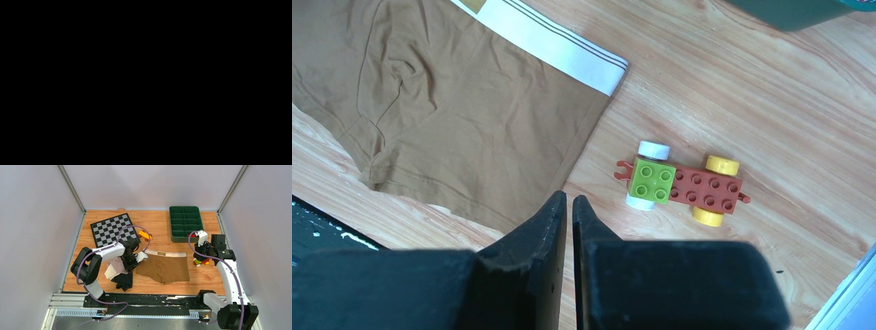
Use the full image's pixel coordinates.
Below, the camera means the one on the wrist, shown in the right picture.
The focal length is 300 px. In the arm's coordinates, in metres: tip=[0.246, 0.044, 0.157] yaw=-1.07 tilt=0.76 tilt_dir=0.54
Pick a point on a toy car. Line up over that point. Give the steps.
Toy car: pixel (685, 182)
Where the gripper would land: (582, 164)
Error right in the image ≈ 0.092 m
Error up in the image ≈ -0.011 m
Image right, in the arm's axes = (cos(yaw), sin(yaw)) = (cos(-1.07), sin(-1.07)) = (0.480, -0.877)
Image up, in the arm's axes = (-sin(yaw), cos(yaw)) = (0.877, 0.480)
Move = error right × image right + error up × image up = 0.092 × (0.480, -0.877) + (-0.011) × (0.877, 0.480) = (0.035, -0.086) m
Target = tip + move = (0.246, 0.044) + (0.035, -0.086) = (0.281, -0.042) m
Distance to move = √(0.035² + (-0.086)²) = 0.093 m
Lined up before moving (within 0.02 m)? 0.093 ≥ 0.02, so no
